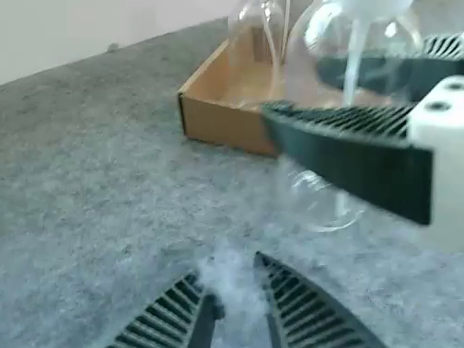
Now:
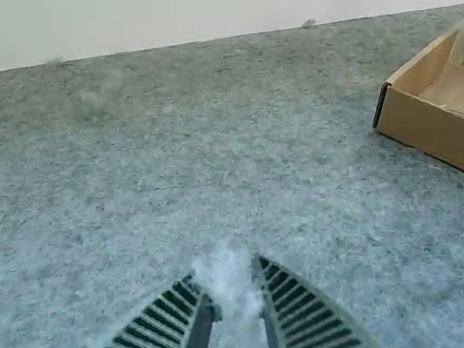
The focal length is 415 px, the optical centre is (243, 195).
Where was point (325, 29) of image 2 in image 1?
[129, 50]
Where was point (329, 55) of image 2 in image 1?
[136, 75]
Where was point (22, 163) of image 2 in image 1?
out of view
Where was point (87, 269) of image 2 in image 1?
out of view
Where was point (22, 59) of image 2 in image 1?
out of view
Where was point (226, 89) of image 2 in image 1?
[32, 129]
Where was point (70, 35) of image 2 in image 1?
out of view
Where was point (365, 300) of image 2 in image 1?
hidden
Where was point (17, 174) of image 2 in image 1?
out of view
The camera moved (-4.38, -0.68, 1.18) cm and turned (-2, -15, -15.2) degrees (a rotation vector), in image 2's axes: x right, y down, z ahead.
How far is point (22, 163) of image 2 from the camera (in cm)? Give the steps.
In image 1: out of view, so can't triangulate
Estimated depth ~ 30.4 cm
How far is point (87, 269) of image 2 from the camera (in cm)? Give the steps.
In image 1: out of view, so can't triangulate
Estimated depth ~ 23.6 cm
